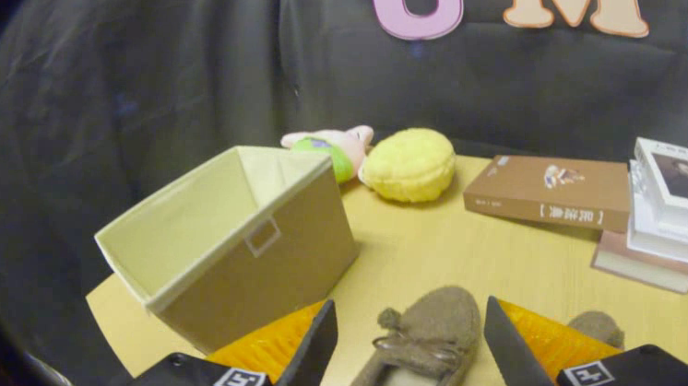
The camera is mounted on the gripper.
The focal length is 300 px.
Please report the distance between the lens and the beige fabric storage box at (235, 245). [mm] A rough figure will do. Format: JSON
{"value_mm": 245}
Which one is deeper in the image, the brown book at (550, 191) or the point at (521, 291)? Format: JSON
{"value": "brown book at (550, 191)"}
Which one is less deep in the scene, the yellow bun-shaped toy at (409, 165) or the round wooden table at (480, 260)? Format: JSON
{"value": "round wooden table"}
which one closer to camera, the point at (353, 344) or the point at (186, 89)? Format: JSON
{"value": "point at (353, 344)"}
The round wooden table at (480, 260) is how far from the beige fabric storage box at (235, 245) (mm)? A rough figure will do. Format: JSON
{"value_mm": 299}
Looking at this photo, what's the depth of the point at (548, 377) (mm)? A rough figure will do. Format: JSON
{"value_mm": 61}
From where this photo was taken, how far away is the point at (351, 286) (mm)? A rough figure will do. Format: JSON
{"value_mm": 378}
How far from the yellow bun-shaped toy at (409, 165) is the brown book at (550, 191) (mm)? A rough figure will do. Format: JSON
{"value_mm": 225}
